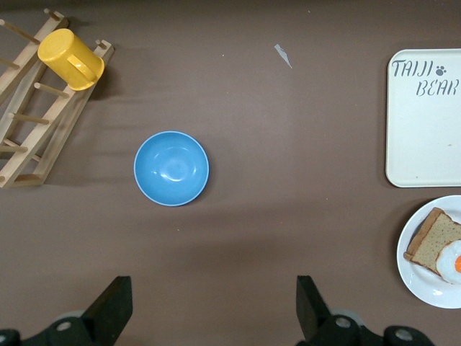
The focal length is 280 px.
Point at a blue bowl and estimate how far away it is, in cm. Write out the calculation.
Pixel: (171, 167)
Endpoints: (134, 168), (208, 168)
Size in pixels = 208 - 134 = 74 px
Physical size ≈ 13.2 cm
Distance = focal length * physical size / size in pixels = 280 * 13.2 / 74 = 49.9 cm
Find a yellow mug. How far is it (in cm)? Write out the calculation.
Pixel: (63, 52)
Endpoints: (57, 73), (84, 44)
Size in pixels = sqrt((84 - 57)^2 + (73 - 44)^2) = 40 px
Physical size ≈ 6.3 cm
Distance = focal length * physical size / size in pixels = 280 * 6.3 / 40 = 44.1 cm
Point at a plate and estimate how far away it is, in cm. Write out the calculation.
Pixel: (423, 142)
Endpoints: (423, 50), (423, 186)
Size in pixels = 186 - 50 = 136 px
Physical size ≈ 26.3 cm
Distance = focal length * physical size / size in pixels = 280 * 26.3 / 136 = 54.1 cm
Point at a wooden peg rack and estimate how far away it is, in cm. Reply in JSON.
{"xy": [52, 129], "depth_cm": 48.3}
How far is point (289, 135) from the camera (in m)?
0.545
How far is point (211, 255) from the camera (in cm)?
55.9
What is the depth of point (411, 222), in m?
0.531
